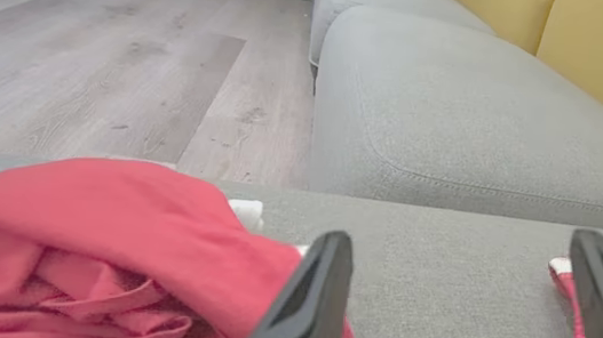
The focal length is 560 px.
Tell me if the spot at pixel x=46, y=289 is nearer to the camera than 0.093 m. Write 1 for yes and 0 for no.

0

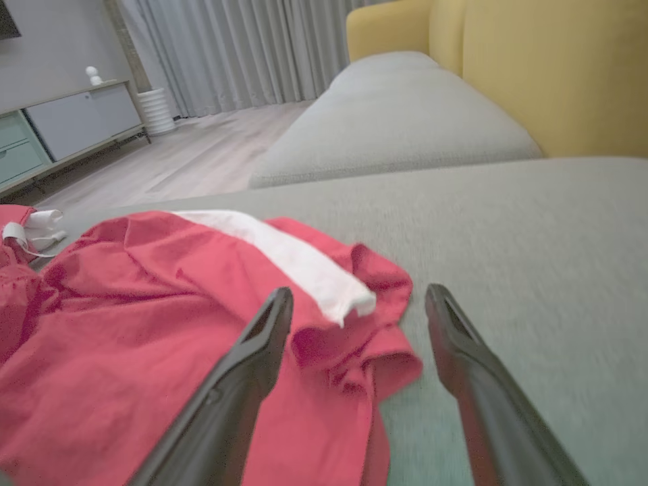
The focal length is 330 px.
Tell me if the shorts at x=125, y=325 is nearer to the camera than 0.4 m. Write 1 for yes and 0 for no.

1

